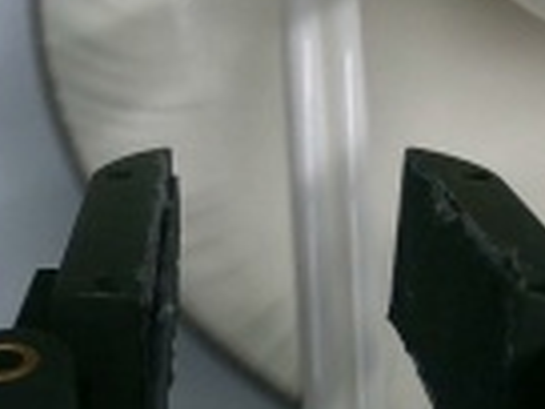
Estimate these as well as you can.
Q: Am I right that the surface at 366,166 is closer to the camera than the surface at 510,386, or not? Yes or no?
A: no
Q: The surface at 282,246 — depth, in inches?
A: 5.8
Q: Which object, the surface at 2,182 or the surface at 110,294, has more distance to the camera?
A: surface at 2,182
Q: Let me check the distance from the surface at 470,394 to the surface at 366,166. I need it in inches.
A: 2.9
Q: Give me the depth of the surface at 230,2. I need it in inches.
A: 6.7
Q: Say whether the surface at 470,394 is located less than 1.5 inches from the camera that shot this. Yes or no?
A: no
